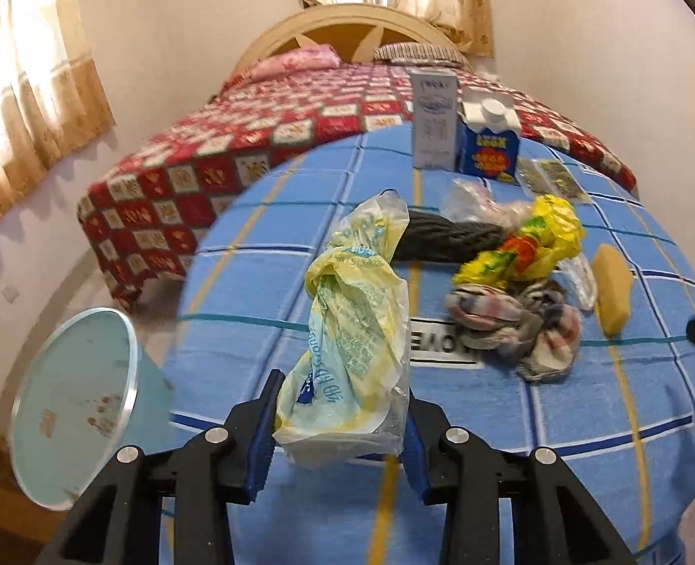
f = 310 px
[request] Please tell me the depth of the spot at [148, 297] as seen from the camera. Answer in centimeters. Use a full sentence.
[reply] Measured from the camera, the spot at [148, 297] is 113.4 centimetres away.
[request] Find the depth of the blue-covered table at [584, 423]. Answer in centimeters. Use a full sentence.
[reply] The blue-covered table at [584, 423] is at a depth of 12.3 centimetres.
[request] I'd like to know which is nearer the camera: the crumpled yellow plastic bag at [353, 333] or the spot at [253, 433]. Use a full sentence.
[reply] Of the crumpled yellow plastic bag at [353, 333] and the spot at [253, 433], the shallower in depth is the spot at [253, 433].
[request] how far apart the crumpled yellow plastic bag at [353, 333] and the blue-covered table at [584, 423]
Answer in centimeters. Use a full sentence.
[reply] A straight line from the crumpled yellow plastic bag at [353, 333] to the blue-covered table at [584, 423] would be 15.1 centimetres long.
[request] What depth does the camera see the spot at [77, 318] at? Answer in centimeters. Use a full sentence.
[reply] From the lens, the spot at [77, 318] is about 24.8 centimetres away.
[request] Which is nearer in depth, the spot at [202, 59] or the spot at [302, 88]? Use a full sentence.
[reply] Between the spot at [202, 59] and the spot at [302, 88], the lens is nearest to the spot at [302, 88].
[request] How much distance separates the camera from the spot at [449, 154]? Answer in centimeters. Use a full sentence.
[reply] Measured from the camera, the spot at [449, 154] is 34.6 centimetres away.
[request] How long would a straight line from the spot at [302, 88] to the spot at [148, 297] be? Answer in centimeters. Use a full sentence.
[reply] The vector from the spot at [302, 88] to the spot at [148, 297] has a length of 111.5 centimetres.
